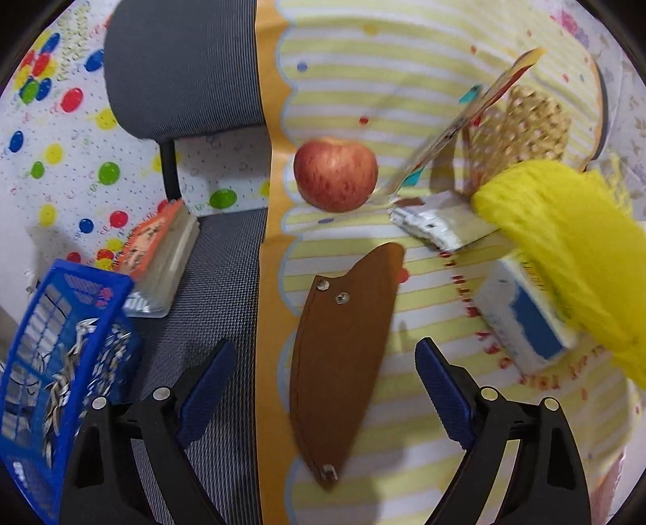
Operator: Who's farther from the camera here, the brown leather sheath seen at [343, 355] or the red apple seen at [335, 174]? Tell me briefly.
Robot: It would be the red apple.
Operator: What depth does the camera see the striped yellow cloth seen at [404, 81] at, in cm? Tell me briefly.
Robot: Close to 17.3 cm.
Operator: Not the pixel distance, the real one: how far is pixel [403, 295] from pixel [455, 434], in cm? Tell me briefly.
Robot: My estimate is 10.5 cm.
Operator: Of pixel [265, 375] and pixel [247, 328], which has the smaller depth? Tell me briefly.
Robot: Closer: pixel [265, 375]
